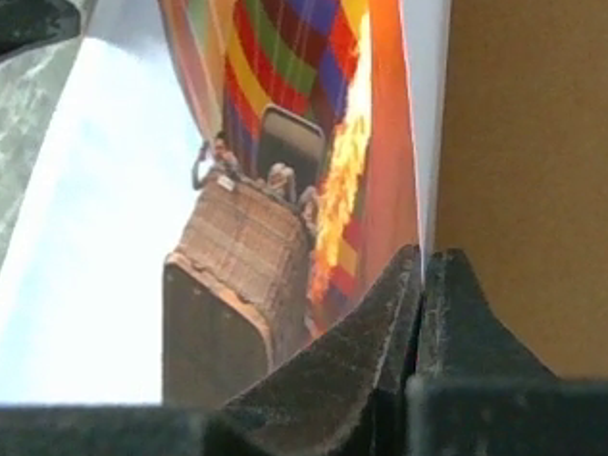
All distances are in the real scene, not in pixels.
Give an estimate of the distance between pixel <447, 272> and pixel <64, 437>. Answer in a sentence.

The Euclidean distance from pixel <447, 272> to pixel <64, 437> measures 3.8 inches.

At what distance from the camera does pixel <260, 418> appear? Answer in a sentence.

Along the camera's viewing axis, pixel <260, 418> is 3.0 inches out.

Give me the range from the camera to pixel <249, 228>. Answer in a sentence.

The depth of pixel <249, 228> is 11.6 inches.

Camera-to-pixel <64, 437> range? Answer in a sentence.

The picture puts pixel <64, 437> at a depth of 1.4 inches.

From this vantage point, how far off is pixel <283, 279>? Answer in a sentence.

From the viewpoint of this photo, pixel <283, 279> is 10.9 inches away.

how far apart pixel <506, 372> and pixel <283, 279>
Answer in a sentence.

Measured point to point, pixel <506, 372> and pixel <283, 279> are 7.6 inches apart.

Say how much deeper pixel <447, 272> sits than pixel <506, 372>. Answer in a sentence.

Pixel <447, 272> is farther from the camera than pixel <506, 372> by 1.6 inches.

What depth would a depth sensor at the camera report for pixel <543, 22>? Answer in a sentence.

From the lens, pixel <543, 22> is about 8.3 inches away.

